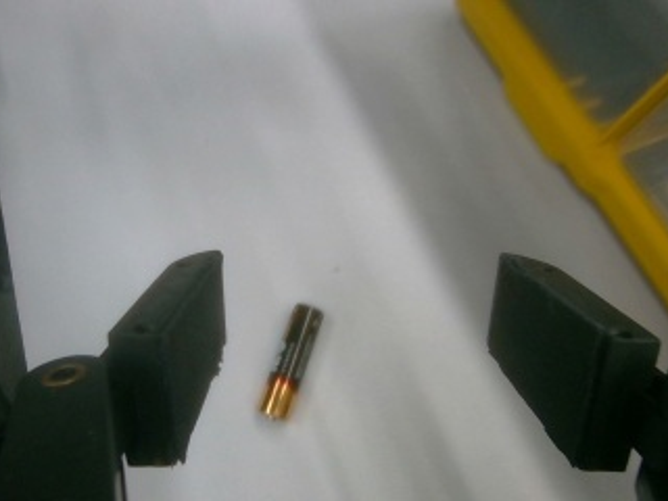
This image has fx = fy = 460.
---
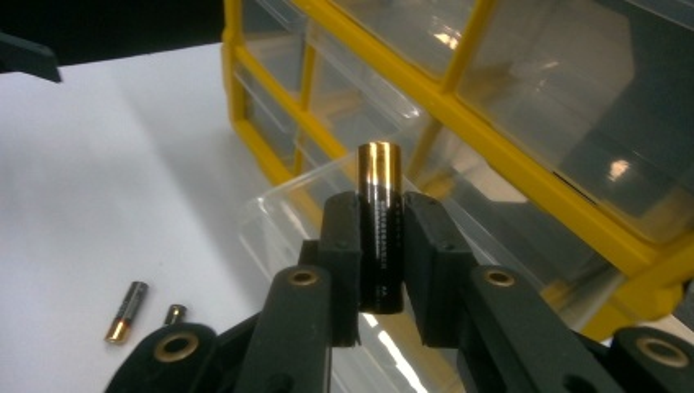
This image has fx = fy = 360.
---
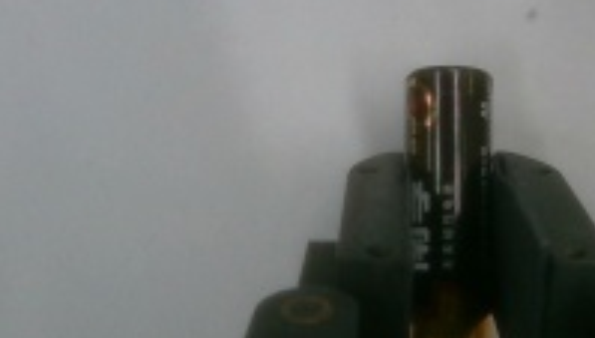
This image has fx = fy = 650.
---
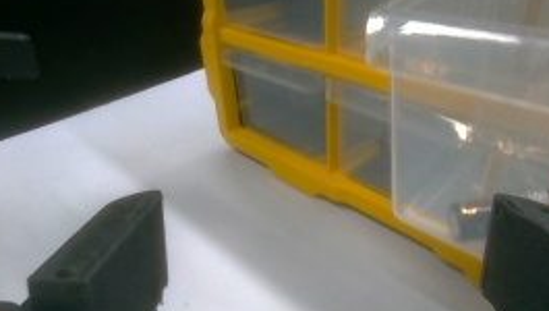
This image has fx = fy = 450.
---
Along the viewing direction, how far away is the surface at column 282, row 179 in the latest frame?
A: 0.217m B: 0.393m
B: 0.393m

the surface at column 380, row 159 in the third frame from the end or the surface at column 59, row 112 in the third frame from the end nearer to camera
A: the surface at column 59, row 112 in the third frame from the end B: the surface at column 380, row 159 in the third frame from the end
B: the surface at column 380, row 159 in the third frame from the end

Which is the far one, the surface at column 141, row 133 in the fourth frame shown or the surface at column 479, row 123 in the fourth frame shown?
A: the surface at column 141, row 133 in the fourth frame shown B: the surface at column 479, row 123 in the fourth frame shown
A: the surface at column 141, row 133 in the fourth frame shown

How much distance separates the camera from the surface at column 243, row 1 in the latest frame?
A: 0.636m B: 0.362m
B: 0.362m

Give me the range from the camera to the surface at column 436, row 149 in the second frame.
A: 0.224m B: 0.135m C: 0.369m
A: 0.224m

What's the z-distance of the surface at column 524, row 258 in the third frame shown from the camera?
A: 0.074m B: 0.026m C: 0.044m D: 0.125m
A: 0.074m

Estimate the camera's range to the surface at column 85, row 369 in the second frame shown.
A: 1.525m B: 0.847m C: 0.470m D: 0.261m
D: 0.261m

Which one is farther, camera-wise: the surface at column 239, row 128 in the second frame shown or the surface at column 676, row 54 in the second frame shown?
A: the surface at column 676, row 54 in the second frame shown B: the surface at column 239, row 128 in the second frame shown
B: the surface at column 239, row 128 in the second frame shown

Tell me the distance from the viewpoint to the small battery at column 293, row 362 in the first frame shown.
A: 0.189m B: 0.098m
A: 0.189m

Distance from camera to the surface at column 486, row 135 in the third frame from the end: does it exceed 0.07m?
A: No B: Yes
B: Yes

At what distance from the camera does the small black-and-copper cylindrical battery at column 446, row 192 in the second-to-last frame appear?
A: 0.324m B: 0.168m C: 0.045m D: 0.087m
D: 0.087m

